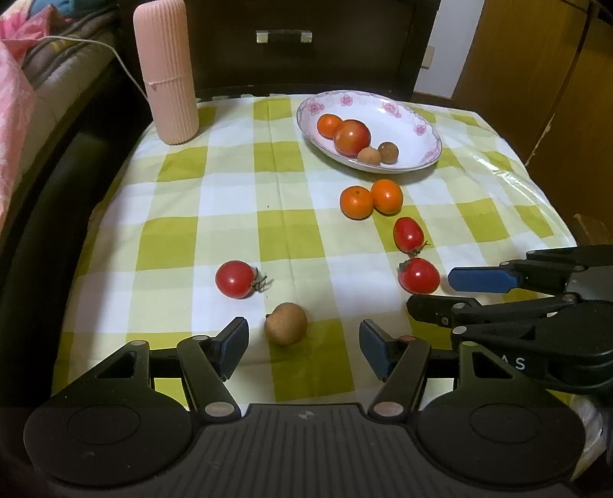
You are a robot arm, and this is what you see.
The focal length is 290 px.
Roughly how far is the point at <268, 161> from the dark drawer cabinet seen at <283, 36> in the actual scene?

roughly 25.3 cm

i need the depth for the tall pink ribbed container

roughly 23.3 cm

Are the camera and the point at <154, 146> separated by more than 20 cm? (yes/no)

yes

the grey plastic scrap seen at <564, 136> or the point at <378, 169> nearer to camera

This image doesn't seem to have a grey plastic scrap in it.

Give a pixel on a brown round fruit, and its distance along the optical axis in cm.

<286, 323>, 18.8 cm

Locate the flowered white plate with one point.

<421, 128>

